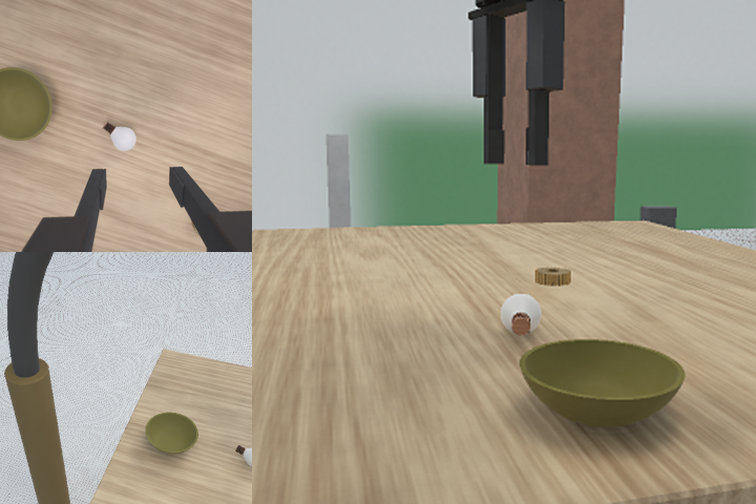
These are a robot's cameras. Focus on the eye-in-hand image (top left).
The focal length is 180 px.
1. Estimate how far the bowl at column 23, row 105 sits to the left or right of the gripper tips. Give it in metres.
0.15 metres left, approximately.
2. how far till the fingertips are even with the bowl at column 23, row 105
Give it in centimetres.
Approximately 13 centimetres.
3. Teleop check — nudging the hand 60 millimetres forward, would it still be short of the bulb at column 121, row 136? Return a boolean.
true
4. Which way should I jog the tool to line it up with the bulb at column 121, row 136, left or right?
Left, I think.
